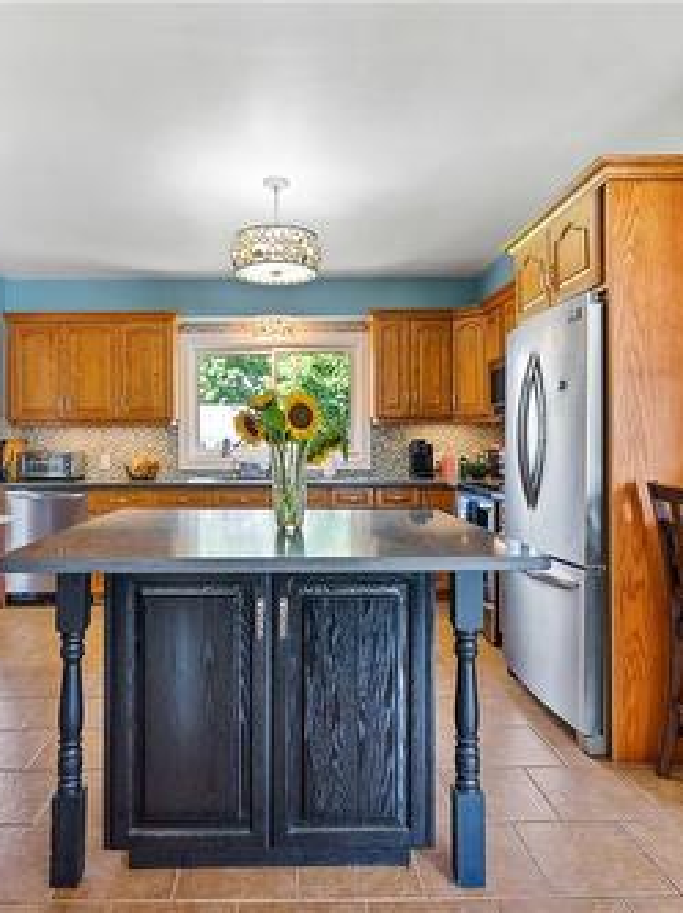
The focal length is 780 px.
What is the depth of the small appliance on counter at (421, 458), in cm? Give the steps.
Endpoints: (420, 438), (422, 478)
Physical size ≈ 31.2 cm
Apparent size = √((422 − 420)² + (478 − 438)²) = 40 px
Distance = focal length × physical size ÷ apparent size = 780 × 31.2 ÷ 40 = 608.4 cm
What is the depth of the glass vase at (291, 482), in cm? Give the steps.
Endpoints: (289, 441), (289, 536)
Physical size ≈ 28.6 cm
Apparent size = 536 − 441 = 95 px
Distance = focal length × physical size ÷ apparent size = 780 × 28.6 ÷ 95 = 234.8 cm
